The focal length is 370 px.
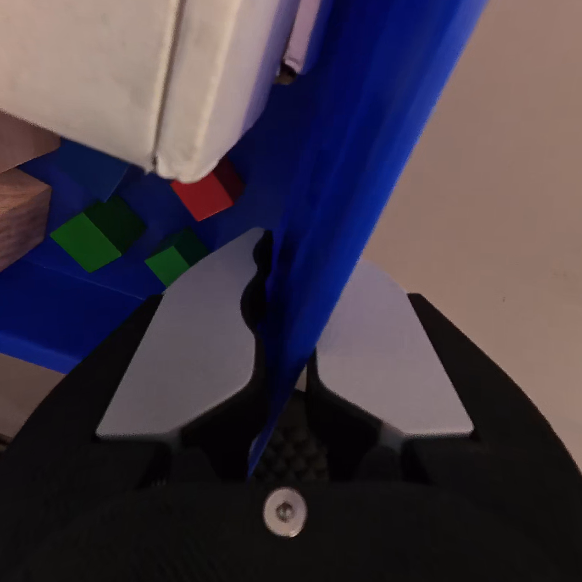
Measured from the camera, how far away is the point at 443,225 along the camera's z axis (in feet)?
0.533

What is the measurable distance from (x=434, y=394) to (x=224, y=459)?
4.3 centimetres

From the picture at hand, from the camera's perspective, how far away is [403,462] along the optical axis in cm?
6.7

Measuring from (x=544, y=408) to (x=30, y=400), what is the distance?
374 millimetres

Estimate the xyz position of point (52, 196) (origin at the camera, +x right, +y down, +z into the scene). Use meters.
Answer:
(-0.119, -0.049, 0.181)

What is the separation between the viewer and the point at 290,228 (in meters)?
0.124

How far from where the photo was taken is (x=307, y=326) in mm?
78

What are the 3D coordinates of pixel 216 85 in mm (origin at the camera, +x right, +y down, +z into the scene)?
(-9, -25, 42)

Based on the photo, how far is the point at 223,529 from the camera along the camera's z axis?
2.05 inches

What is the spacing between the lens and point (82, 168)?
14.2 cm

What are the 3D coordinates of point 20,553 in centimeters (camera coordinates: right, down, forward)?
(-3.6, 3.4, 5.3)

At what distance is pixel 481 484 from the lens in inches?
2.38

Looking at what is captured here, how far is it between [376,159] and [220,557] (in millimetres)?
57

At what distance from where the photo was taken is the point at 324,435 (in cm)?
8.0

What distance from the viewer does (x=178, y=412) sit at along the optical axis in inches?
2.75
